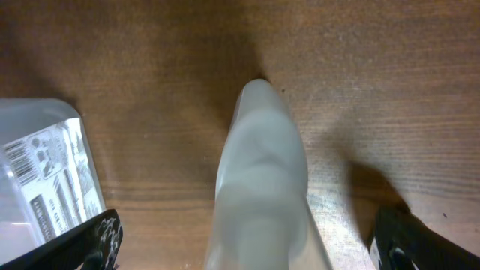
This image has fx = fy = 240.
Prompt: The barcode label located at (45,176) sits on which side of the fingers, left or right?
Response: left

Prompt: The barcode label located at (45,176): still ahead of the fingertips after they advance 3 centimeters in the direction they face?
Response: yes

